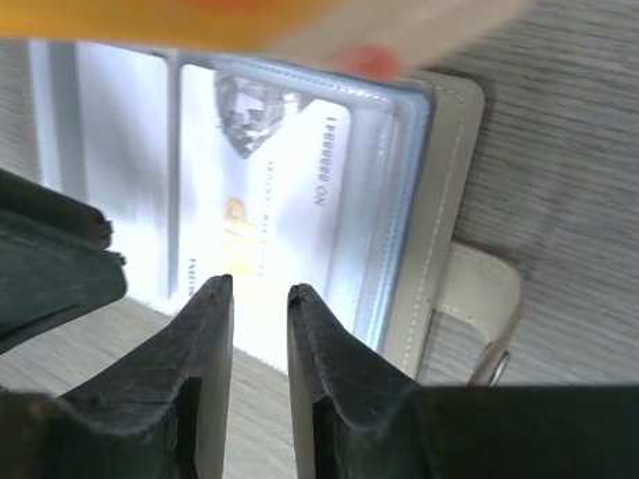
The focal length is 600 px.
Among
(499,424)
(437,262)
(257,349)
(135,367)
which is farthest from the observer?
(257,349)

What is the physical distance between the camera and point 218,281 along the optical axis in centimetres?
14.1

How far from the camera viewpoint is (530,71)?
0.14m

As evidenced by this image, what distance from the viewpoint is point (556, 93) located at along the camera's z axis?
134mm

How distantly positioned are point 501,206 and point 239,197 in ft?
0.24

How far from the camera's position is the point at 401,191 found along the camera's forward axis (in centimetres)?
15.4

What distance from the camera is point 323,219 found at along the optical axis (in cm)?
16.4

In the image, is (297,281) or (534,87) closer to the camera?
(534,87)

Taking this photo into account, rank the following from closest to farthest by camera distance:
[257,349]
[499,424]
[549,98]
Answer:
[499,424] < [549,98] < [257,349]

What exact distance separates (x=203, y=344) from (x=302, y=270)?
7.7 cm

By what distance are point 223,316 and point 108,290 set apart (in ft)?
0.17

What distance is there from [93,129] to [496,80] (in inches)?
4.88

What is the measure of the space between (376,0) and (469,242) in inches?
2.55

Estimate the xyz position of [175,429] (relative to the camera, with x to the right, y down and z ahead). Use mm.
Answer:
(-15, 20, 63)

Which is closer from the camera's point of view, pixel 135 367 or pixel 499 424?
pixel 499 424

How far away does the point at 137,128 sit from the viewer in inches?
7.06

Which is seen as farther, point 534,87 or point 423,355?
point 423,355

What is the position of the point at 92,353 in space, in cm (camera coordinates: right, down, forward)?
(-10.4, 5.2, 26.7)

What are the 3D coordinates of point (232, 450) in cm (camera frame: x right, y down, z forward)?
(-3.6, 8.6, 24.4)

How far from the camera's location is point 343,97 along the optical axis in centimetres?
14.7

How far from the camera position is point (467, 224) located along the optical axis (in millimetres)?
157

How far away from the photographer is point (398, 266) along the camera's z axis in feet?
0.55

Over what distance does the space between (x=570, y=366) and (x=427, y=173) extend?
0.202 ft
